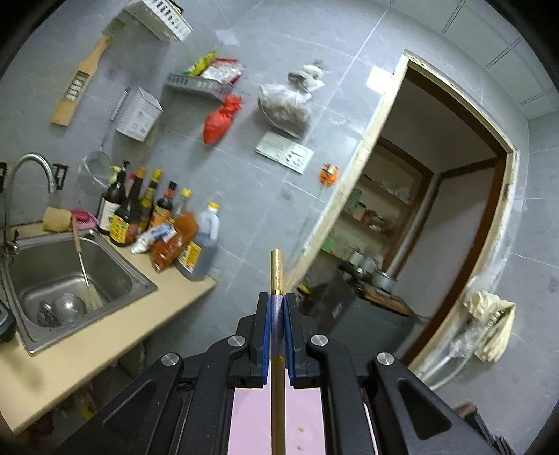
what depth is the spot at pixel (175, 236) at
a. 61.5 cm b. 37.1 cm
a

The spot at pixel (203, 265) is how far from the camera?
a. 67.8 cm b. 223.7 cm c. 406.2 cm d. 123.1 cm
a

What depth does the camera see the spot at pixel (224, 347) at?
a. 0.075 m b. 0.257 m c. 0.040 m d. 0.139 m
a

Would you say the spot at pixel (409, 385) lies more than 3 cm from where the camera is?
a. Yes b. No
a

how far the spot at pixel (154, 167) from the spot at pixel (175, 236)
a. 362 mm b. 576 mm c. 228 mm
a

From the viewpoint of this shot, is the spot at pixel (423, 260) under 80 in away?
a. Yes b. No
a

